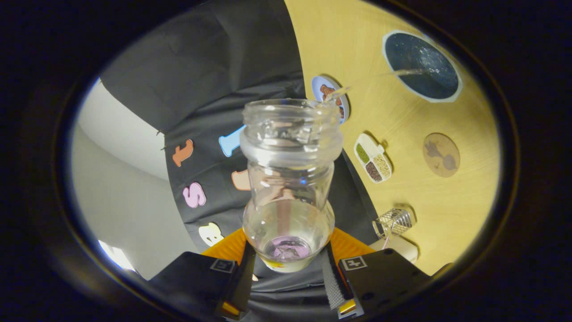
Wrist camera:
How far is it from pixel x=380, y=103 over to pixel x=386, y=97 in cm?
Around 2.9 cm, point to point.
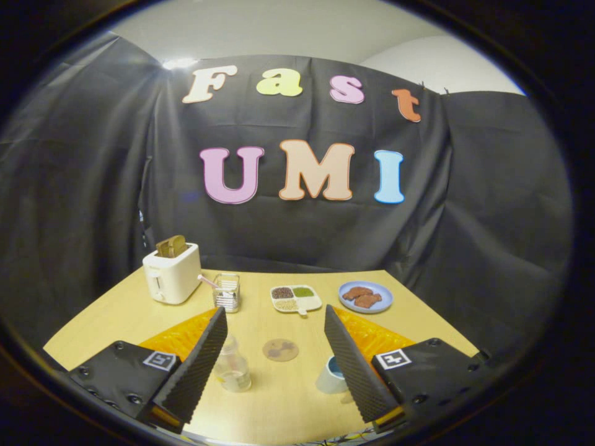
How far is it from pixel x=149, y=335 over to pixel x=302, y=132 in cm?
Around 105.5 cm, point to point.
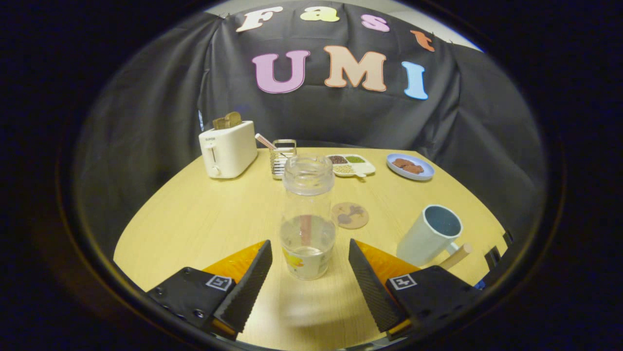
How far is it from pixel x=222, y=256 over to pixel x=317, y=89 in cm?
Around 84.4 cm, point to point.
